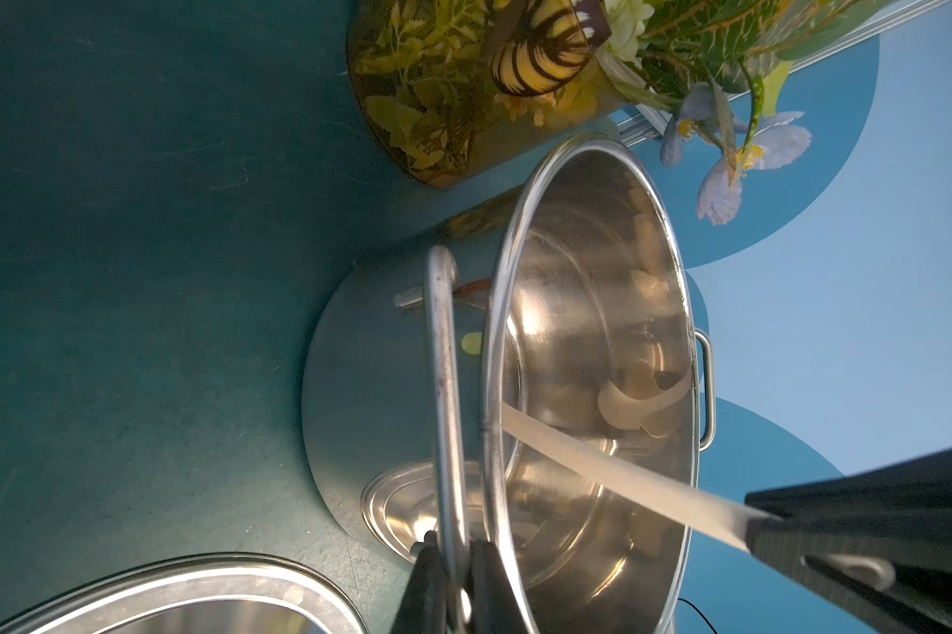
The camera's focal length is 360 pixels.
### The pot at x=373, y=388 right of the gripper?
No

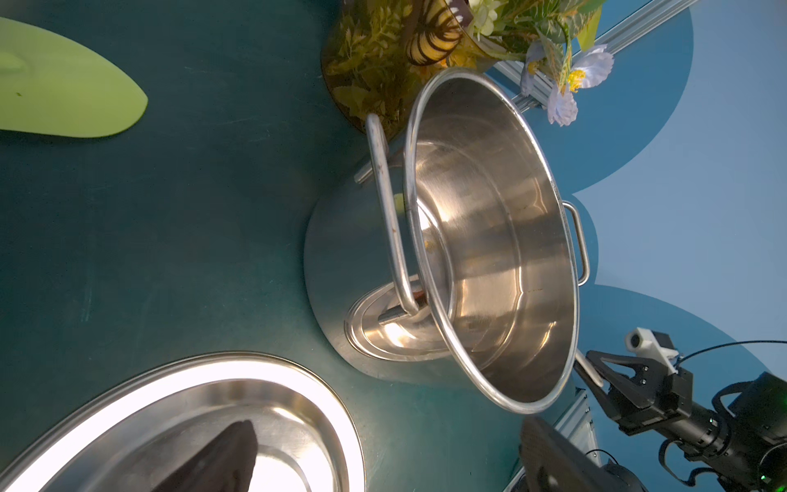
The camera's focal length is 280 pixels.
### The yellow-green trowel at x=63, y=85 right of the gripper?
No

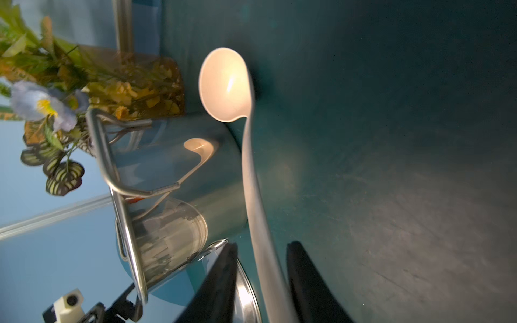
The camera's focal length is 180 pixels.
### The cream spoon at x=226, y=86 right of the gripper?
No

